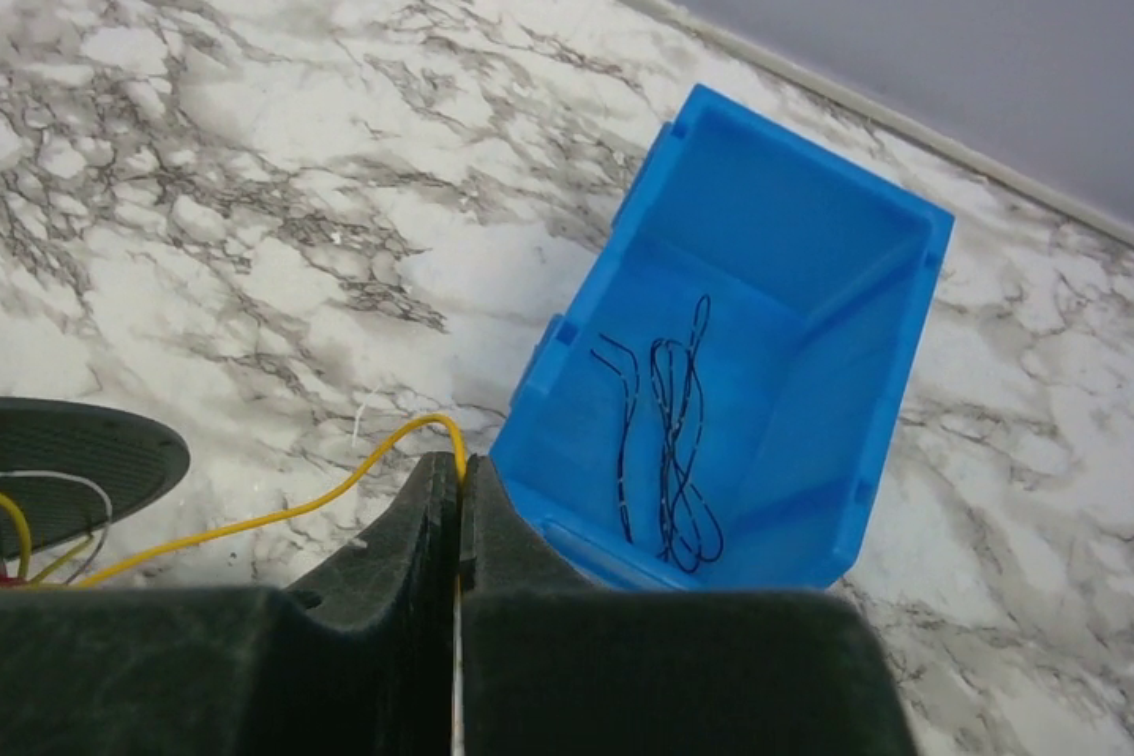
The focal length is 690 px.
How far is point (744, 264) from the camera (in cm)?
43.1
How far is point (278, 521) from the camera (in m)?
0.356
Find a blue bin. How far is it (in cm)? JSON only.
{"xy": [690, 450], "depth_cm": 39.6}
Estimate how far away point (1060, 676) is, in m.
0.385
